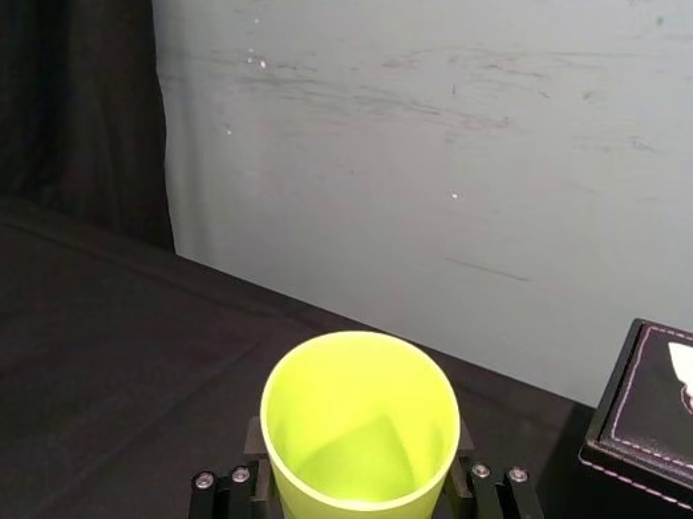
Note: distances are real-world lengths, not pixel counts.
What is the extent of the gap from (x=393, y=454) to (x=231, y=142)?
0.755 m

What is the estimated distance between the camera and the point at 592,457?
0.754 feet

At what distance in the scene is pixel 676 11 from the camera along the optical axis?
1.591 feet

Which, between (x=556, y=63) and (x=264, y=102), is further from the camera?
(x=264, y=102)

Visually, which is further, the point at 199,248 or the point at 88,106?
the point at 199,248

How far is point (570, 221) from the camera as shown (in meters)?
0.603

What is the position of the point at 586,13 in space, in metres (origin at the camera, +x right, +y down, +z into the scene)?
(0.234, -0.240, 0.524)

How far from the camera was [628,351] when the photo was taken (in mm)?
292

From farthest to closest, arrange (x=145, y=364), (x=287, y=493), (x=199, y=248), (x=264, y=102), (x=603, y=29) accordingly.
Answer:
(x=199, y=248), (x=264, y=102), (x=603, y=29), (x=145, y=364), (x=287, y=493)

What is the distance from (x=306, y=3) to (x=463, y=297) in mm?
445

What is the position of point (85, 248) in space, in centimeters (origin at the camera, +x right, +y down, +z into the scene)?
(-31.6, -1.3, 61.8)

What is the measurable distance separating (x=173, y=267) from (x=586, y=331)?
493 mm

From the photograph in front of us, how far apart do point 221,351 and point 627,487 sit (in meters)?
0.316

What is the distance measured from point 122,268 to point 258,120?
0.348m

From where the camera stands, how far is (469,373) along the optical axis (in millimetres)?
420

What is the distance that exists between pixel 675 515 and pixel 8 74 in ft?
2.832

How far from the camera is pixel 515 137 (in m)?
0.604

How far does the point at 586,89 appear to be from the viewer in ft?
1.794

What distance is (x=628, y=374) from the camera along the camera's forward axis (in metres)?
0.273

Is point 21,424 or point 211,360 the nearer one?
point 21,424

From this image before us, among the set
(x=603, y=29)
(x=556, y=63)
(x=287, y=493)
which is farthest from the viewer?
(x=556, y=63)

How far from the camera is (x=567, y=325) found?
0.651 metres

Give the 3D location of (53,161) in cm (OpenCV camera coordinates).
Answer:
(-46.7, -15.7, 81.3)
